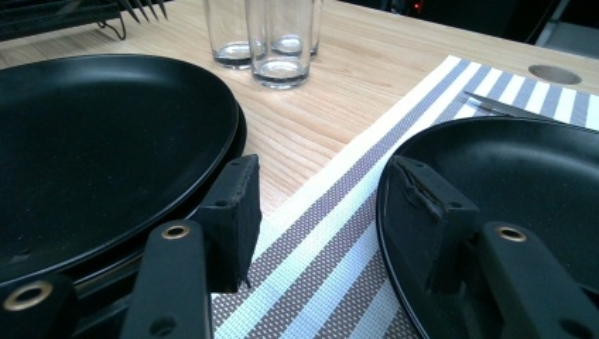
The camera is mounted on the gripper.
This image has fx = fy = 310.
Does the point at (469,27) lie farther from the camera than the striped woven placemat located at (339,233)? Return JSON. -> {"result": true}
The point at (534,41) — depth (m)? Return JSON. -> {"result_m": 1.570}
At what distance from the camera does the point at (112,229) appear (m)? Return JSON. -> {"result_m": 0.125}
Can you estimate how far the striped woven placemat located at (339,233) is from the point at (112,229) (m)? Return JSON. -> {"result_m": 0.109}
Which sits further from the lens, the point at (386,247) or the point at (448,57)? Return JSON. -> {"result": "point at (448,57)"}
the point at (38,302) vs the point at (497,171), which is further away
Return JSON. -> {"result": "point at (497,171)"}
